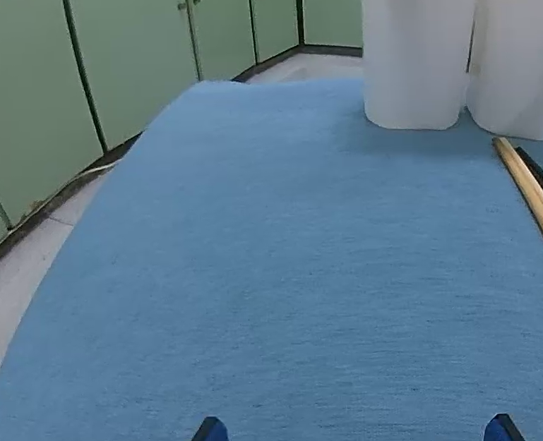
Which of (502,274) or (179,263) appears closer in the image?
(502,274)

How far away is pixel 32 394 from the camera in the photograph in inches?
5.97

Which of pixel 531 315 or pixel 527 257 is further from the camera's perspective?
pixel 527 257

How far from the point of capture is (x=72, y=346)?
169mm

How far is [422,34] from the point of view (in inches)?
9.00

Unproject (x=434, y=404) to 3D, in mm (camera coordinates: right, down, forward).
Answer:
(52, 59, 123)

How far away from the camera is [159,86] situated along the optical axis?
1.571 meters

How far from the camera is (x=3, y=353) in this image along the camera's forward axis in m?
0.864

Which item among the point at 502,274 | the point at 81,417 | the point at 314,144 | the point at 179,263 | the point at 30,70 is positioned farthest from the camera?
the point at 30,70

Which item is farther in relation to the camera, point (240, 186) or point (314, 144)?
point (314, 144)

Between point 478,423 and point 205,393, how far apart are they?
0.306 ft

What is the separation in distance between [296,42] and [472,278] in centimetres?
239.0

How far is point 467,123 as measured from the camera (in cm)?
28.4

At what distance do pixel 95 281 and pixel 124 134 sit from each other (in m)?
1.426

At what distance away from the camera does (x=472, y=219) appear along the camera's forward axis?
196 millimetres

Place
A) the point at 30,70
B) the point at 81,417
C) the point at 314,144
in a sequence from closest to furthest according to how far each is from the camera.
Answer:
the point at 81,417
the point at 314,144
the point at 30,70

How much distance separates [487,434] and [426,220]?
0.118m

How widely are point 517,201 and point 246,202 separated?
0.145 meters

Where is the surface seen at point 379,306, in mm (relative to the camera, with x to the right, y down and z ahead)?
(42, 33, 161)

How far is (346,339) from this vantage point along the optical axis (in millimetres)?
151

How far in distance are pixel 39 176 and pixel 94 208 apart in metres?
1.187

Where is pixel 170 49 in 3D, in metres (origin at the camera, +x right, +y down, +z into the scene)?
(-0.403, -0.663, 1.544)

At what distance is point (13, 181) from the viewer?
1168mm
